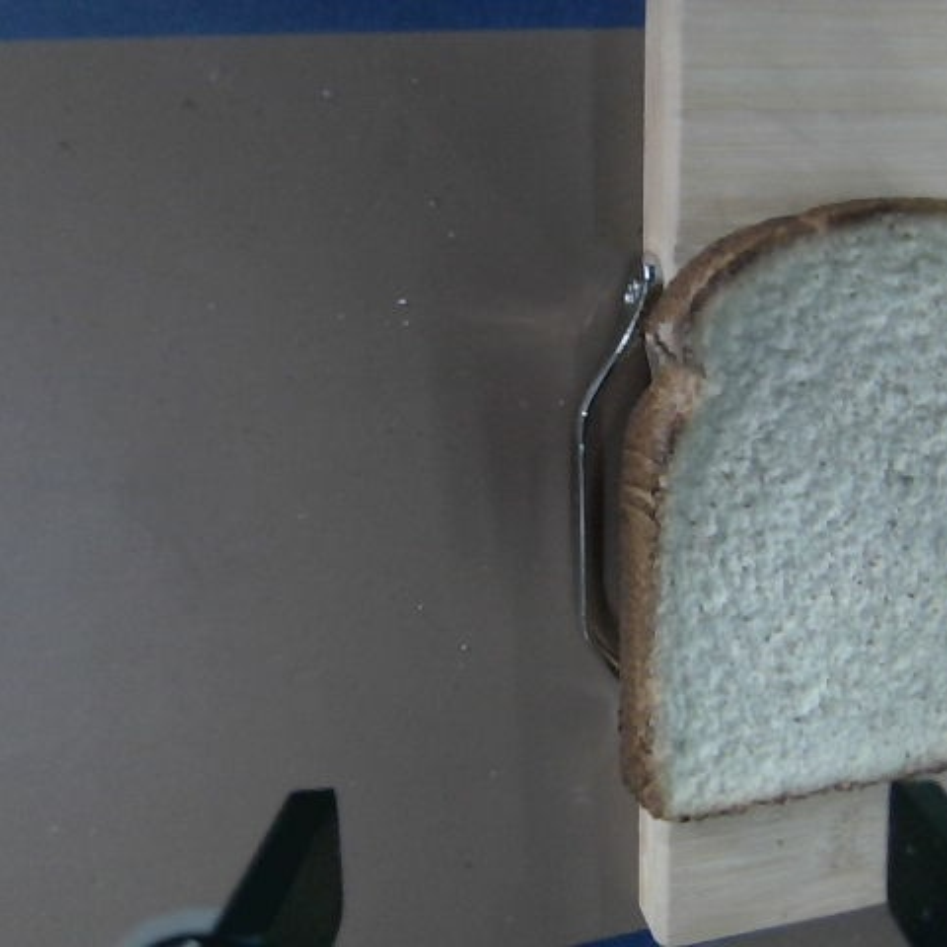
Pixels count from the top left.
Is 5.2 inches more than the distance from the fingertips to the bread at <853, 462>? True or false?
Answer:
true
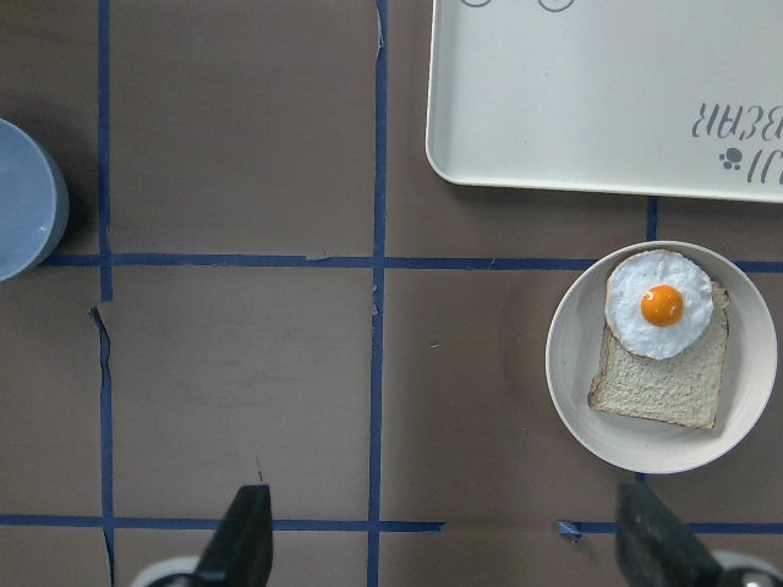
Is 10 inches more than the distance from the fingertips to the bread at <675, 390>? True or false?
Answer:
false
